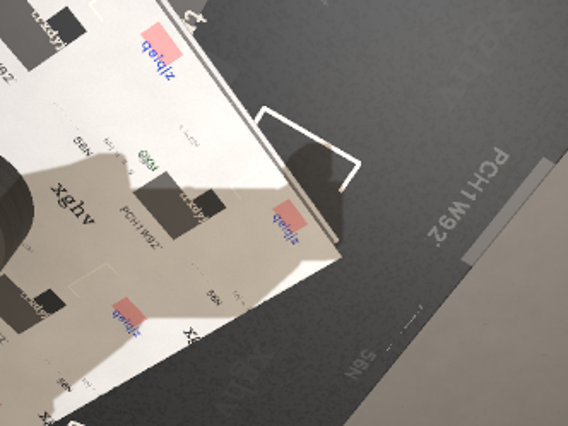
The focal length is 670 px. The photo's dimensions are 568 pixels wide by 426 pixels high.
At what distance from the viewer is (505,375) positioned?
4.581 feet

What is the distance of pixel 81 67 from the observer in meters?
0.262

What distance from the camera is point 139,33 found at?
0.842 feet

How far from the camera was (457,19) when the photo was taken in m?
0.269

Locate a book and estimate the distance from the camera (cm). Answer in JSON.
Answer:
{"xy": [105, 189], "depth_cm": 28.5}

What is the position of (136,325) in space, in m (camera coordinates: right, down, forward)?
(-0.067, 0.052, 0.315)

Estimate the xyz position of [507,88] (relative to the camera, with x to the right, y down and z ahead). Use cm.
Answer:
(9.6, -5.4, 28.2)

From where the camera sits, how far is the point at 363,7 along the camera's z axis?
26.8 centimetres

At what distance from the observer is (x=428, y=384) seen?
1.405 meters

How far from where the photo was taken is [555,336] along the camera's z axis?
4.434 feet

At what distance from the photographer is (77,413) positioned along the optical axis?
0.360 meters
